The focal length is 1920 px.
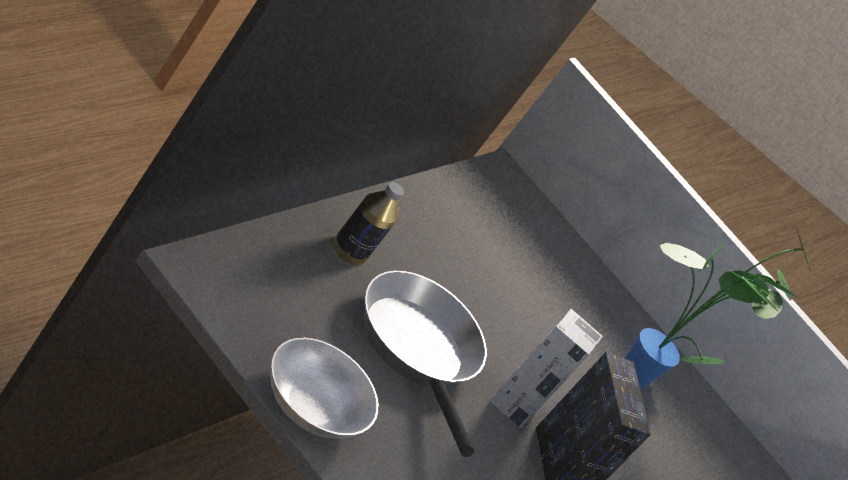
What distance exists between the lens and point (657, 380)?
3.602 meters

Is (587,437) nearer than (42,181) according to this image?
Yes

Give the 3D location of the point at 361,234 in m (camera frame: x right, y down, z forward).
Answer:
(-0.107, -0.009, 3.296)

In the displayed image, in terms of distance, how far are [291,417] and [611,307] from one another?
943 millimetres

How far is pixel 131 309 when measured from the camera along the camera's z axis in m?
3.373

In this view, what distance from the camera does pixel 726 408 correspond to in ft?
12.018

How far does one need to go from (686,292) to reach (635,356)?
225 mm

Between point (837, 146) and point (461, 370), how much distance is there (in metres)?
3.415

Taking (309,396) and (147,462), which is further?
(147,462)

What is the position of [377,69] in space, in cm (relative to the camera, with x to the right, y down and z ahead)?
(-7.9, -28.8, 325.2)

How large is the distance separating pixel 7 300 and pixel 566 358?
1.472 meters

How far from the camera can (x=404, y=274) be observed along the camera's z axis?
3327 millimetres

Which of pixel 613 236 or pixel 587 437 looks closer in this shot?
pixel 587 437

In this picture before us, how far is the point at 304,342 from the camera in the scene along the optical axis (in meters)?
3.053

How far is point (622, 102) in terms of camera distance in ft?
20.400

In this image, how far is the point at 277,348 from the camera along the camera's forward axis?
2998mm

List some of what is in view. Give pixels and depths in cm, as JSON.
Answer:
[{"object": "bottle", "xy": [368, 225], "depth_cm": 328.3}, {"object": "pan", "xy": [425, 338], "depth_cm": 330.1}]

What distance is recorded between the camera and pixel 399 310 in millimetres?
3315
